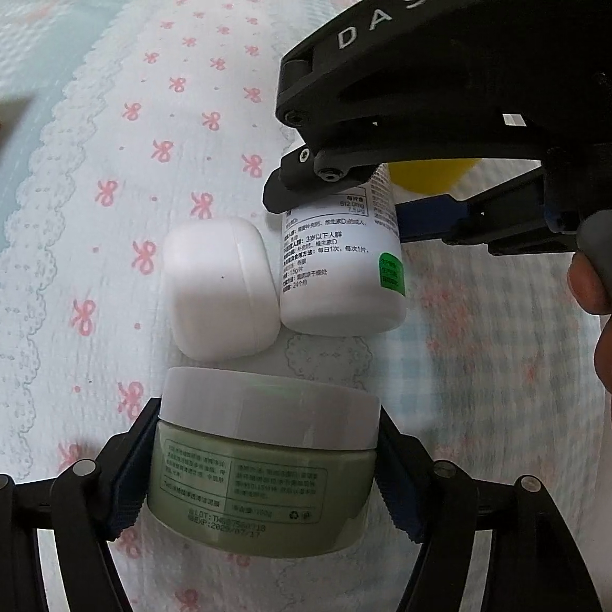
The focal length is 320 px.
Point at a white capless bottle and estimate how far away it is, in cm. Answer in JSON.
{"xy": [339, 273], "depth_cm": 10.8}
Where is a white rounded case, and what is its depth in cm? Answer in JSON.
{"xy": [221, 289], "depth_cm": 11.9}
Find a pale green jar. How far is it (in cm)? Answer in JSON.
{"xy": [265, 488], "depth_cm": 6.9}
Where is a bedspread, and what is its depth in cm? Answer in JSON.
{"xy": [81, 157], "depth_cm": 13.5}
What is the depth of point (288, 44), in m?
0.196
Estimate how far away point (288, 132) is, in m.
0.169
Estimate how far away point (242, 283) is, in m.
0.121
